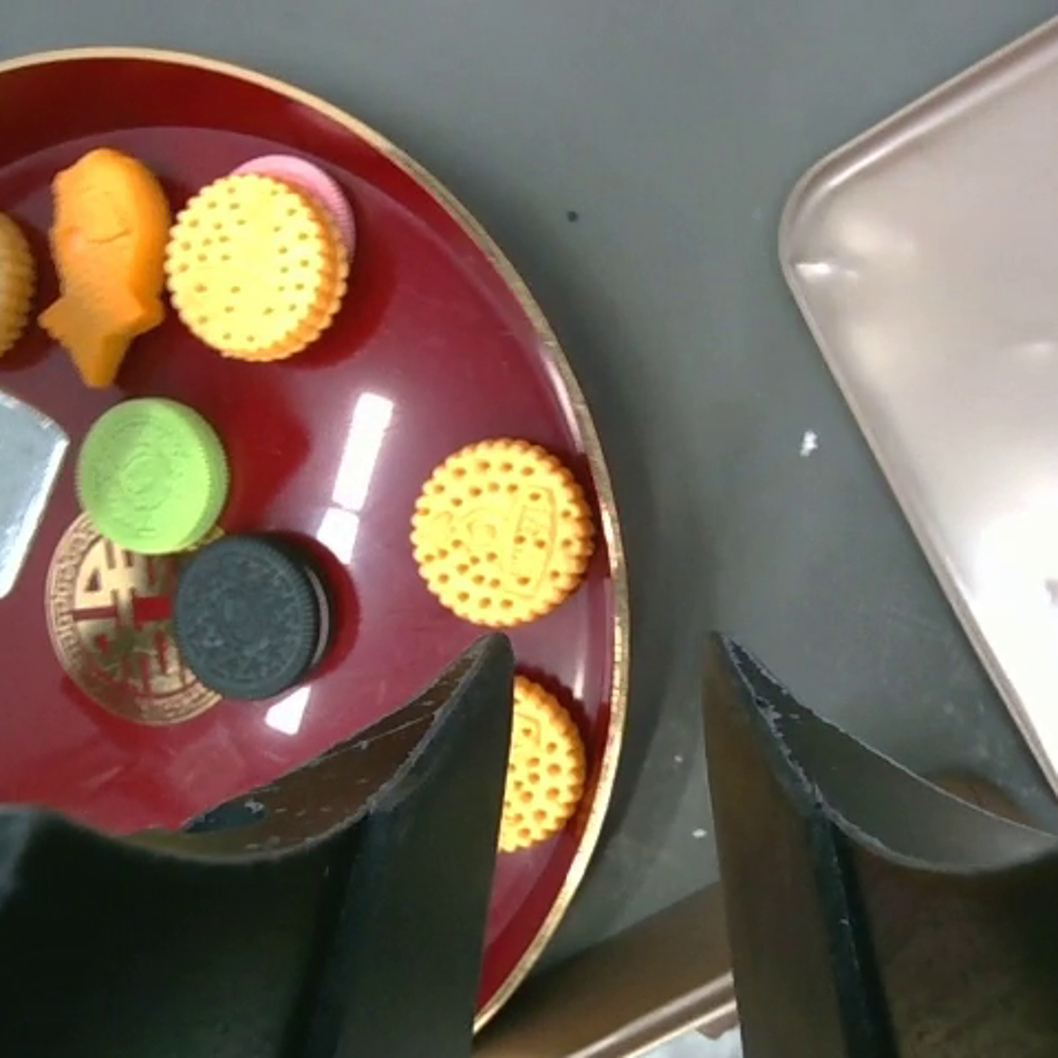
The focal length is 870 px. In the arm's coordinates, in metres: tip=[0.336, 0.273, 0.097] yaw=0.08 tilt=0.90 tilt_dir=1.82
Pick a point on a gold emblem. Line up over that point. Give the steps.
Gold emblem: at (106, 594)
Going straight down, the gripper lands at: (674, 614)
Error right in the picture ≈ -0.170 m
Error up in the picture ≈ 0.003 m
Picture right, in the arm's axes = (cos(yaw), sin(yaw)) = (cos(0.08), sin(0.08)) = (0.997, 0.080)
Picture up, in the arm's axes = (-sin(yaw), cos(yaw)) = (-0.080, 0.997)
Move = error right × picture right + error up × picture up = -0.170 × (0.997, 0.080) + 0.003 × (-0.080, 0.997) = (-0.170, -0.011) m
New position = tip + move = (0.336, 0.273) + (-0.170, -0.011) = (0.166, 0.262) m
Distance to move = √((-0.170)² + (-0.011)²) = 0.170 m
Already lined up (within 0.02 m)? 0.170 ≥ 0.02, so no
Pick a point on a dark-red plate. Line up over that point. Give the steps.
Dark-red plate: at (62, 706)
Going straight down, the gripper lands at: (674, 614)
Error right in the picture ≈ -0.189 m
Error up in the picture ≈ -0.033 m
Picture right, in the arm's axes = (cos(yaw), sin(yaw)) = (cos(0.08), sin(0.08)) = (0.997, 0.080)
Picture up, in the arm's axes = (-sin(yaw), cos(yaw)) = (-0.080, 0.997)
Move = error right × picture right + error up × picture up = -0.189 × (0.997, 0.080) + (-0.033) × (-0.080, 0.997) = (-0.186, -0.048) m
New position = tip + move = (0.336, 0.273) + (-0.186, -0.048) = (0.150, 0.225) m
Distance to move = √((-0.186)² + (-0.048)²) = 0.192 m
Already lined up (within 0.02 m)? 0.192 ≥ 0.02, so no
